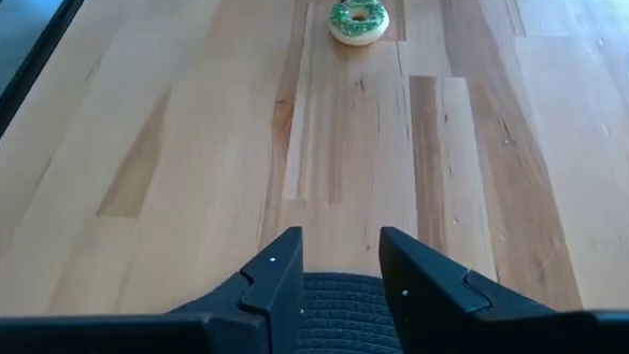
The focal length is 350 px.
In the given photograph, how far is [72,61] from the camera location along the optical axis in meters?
0.307

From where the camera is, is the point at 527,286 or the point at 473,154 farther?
the point at 473,154

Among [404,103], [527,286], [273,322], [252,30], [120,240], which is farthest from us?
[252,30]

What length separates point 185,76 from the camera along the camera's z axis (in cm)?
28.9

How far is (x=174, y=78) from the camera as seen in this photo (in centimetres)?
28.9

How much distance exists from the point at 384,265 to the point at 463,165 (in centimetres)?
16.0

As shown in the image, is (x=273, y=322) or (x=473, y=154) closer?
(x=273, y=322)

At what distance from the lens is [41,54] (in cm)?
31.2

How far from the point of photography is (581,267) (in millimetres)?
197

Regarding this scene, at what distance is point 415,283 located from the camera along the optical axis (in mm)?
77

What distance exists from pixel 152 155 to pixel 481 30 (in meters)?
0.284

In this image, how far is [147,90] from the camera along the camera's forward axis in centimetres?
28.4

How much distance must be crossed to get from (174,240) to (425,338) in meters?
0.183

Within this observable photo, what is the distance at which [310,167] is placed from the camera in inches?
9.43

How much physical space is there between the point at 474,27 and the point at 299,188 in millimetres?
210

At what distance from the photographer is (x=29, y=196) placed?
0.789 ft

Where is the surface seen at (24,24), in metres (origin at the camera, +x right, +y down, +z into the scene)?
(-0.280, -0.147, 0.335)

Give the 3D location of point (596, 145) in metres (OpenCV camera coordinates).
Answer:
(0.191, -0.021, 0.235)

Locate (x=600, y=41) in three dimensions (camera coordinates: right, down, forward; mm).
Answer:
(231, -110, 282)

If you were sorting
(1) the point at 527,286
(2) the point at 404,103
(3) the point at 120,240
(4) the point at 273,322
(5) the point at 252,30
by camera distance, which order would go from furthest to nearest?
(5) the point at 252,30 → (2) the point at 404,103 → (3) the point at 120,240 → (1) the point at 527,286 → (4) the point at 273,322

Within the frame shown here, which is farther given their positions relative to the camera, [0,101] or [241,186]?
[0,101]

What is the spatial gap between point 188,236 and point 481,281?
0.618 feet

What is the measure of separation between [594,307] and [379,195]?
5.13 inches
